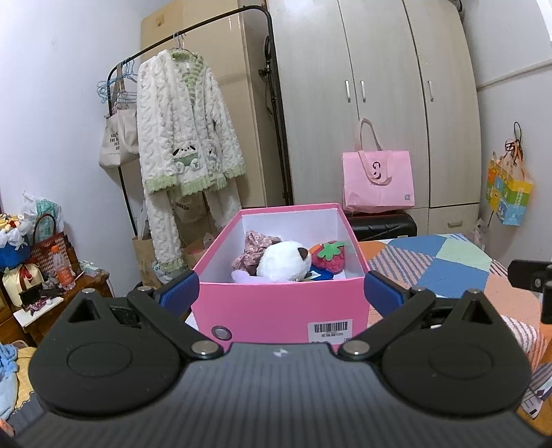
Question: How far off is the black clothes rack seen at <214, 19> from whoever took this picture?
Answer: Approximately 33.5 in.

Question: How far off is the fluffy cream robe seen at <186, 137> from whoever took this picture?
Answer: Approximately 37.2 in.

Question: How far off is the point at <327, 286> from whoever took this picture?
Answer: Approximately 9.4 in.

